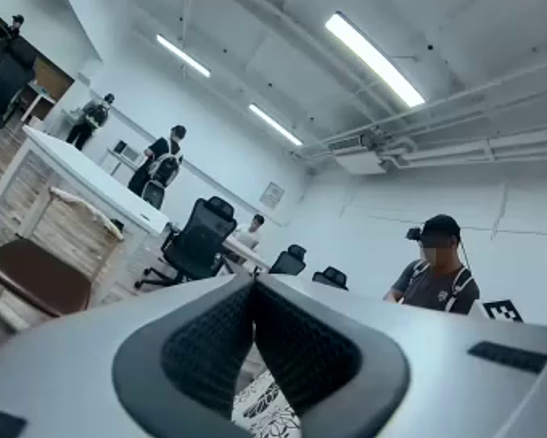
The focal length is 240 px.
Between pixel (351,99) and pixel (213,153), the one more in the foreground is pixel (351,99).
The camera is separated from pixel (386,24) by 2.07 metres.
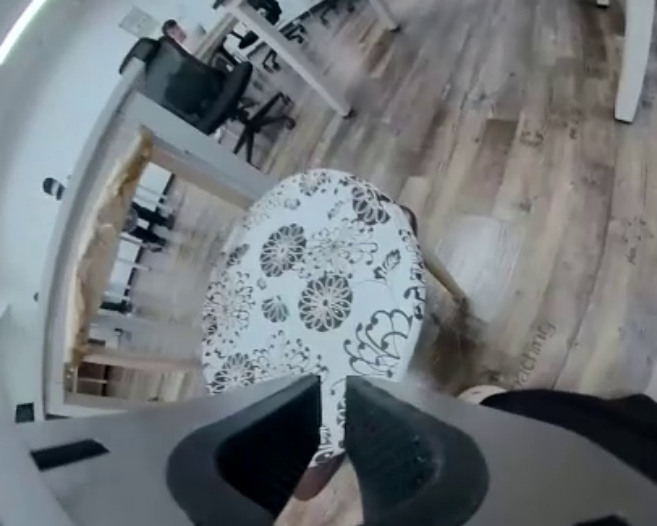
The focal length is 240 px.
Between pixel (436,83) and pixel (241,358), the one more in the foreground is pixel (241,358).
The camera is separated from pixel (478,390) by 0.48 metres.
